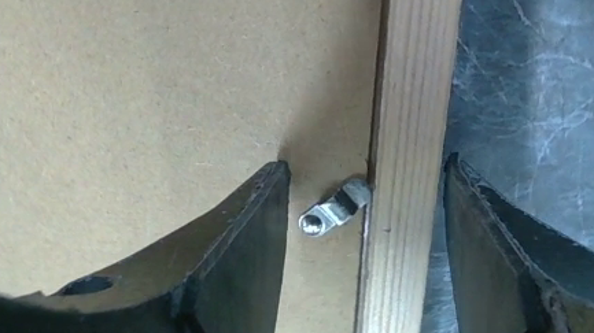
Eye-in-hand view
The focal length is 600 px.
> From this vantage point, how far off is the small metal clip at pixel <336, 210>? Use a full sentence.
The depth of the small metal clip at pixel <336, 210> is 15.4 centimetres.
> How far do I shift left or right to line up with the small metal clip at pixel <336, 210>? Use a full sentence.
In the left-right direction, the small metal clip at pixel <336, 210> is displaced from the claw by 0.7 centimetres left.
